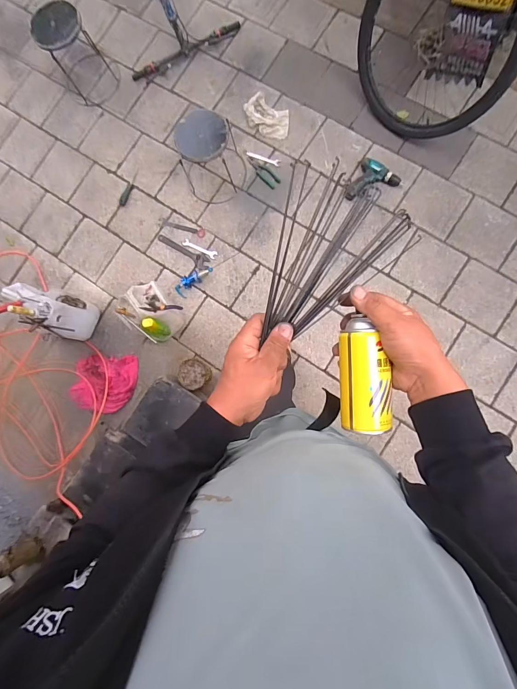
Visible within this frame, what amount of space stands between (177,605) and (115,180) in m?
1.85

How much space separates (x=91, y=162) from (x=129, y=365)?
3.284 feet

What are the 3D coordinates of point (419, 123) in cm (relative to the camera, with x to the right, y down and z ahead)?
(67.9, -93.1, 145.6)

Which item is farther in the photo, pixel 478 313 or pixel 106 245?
pixel 106 245

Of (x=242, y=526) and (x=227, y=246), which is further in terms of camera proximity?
(x=227, y=246)

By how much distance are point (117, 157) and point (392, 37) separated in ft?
4.47

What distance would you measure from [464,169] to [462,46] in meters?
0.42

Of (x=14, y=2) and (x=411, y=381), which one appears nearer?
(x=411, y=381)

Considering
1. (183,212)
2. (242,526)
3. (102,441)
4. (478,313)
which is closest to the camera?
(242,526)

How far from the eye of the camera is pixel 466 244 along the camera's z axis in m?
1.45

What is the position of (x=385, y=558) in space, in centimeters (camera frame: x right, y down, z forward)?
(8.2, 13.8, 22.3)

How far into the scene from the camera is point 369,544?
23.3cm

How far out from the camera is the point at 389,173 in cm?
145.5

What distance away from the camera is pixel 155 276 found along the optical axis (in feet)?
5.23

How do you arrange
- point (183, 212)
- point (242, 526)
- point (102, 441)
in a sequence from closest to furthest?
point (242, 526) < point (102, 441) < point (183, 212)

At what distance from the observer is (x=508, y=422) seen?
4.450 ft

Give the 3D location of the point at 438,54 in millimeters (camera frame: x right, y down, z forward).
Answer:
(649, -1043, 1246)

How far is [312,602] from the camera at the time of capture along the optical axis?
0.19m

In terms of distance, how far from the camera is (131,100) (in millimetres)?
1653

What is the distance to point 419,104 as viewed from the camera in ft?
4.68

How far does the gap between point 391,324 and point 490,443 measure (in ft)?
0.53

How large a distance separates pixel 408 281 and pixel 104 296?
135.3 centimetres

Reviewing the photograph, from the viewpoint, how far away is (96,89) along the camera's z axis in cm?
167.8
